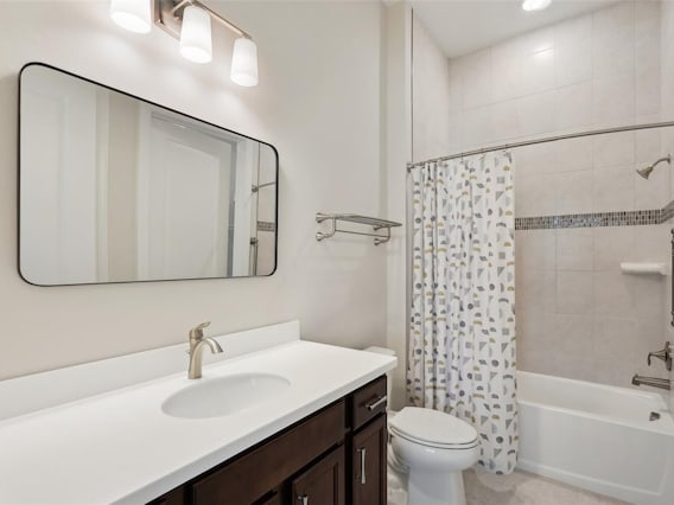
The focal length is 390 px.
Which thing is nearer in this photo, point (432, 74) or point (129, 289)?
point (129, 289)

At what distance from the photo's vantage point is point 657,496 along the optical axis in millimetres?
1870

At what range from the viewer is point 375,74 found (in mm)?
2529

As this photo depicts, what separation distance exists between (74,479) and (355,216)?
4.94ft

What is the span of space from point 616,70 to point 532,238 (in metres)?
1.24

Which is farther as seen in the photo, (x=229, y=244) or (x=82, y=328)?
(x=229, y=244)

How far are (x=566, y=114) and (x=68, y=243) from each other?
3.11 metres

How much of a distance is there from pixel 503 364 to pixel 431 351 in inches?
16.5

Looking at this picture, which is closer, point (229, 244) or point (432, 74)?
point (229, 244)

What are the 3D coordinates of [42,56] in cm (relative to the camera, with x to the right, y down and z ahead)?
(-80, -54, 104)

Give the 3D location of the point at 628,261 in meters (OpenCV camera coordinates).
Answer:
(1.88, 0.06, 2.50)

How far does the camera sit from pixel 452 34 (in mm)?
2968

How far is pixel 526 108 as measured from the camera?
2.94 meters

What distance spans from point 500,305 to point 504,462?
2.78 feet

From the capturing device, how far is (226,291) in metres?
1.54

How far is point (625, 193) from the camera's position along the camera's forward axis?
2523 millimetres

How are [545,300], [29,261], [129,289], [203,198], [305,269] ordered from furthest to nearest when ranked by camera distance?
1. [545,300]
2. [305,269]
3. [203,198]
4. [129,289]
5. [29,261]

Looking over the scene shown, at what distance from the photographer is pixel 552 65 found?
285cm

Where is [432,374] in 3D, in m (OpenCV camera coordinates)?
(0.59, 0.75, 2.38)

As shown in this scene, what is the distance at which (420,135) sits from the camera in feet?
8.96

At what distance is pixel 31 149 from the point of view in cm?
102

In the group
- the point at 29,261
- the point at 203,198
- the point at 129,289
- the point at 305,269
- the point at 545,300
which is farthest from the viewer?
the point at 545,300

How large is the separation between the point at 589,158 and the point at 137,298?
2.88 m
